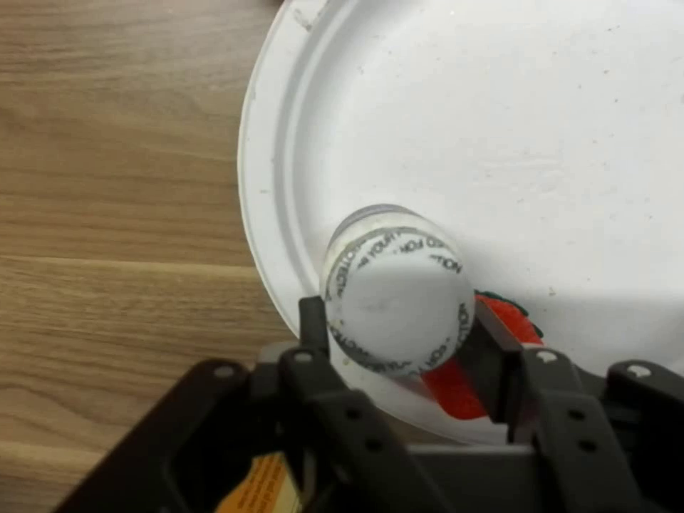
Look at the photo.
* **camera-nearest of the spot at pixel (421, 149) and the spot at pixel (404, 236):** The spot at pixel (404, 236)
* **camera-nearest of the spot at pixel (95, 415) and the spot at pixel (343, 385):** The spot at pixel (343, 385)
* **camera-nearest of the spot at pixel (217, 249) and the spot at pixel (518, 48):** The spot at pixel (518, 48)
